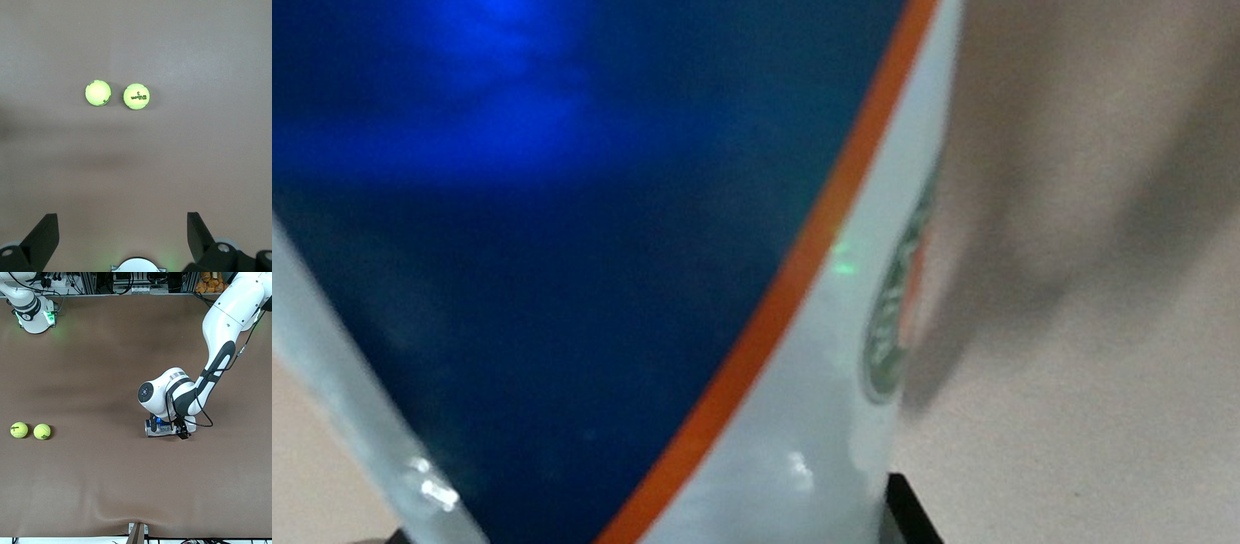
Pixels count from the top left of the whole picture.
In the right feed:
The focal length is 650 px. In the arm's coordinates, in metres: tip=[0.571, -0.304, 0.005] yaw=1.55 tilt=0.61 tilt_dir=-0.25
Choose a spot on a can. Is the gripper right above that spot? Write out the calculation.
Can: at (684, 192)
Going straight down, the gripper lands at: (693, 455)
Error right in the image ≈ 0.009 m
Error up in the image ≈ 0.102 m
Image right, in the arm's axes = (cos(yaw), sin(yaw)) = (cos(1.55), sin(1.55)) = (0.021, 1.000)
Image up, in the arm's axes = (-sin(yaw), cos(yaw)) = (-1.000, 0.021)
Move = error right × image right + error up × image up = 0.009 × (0.021, 1.000) + 0.102 × (-1.000, 0.021) = (-0.102, 0.011) m
Target = tip + move = (0.571, -0.304) + (-0.102, 0.011) = (0.469, -0.293) m
Distance to move = √((-0.102)² + 0.011²) = 0.103 m
Lined up (within 0.02 m)? 0.103 ≥ 0.02, so no
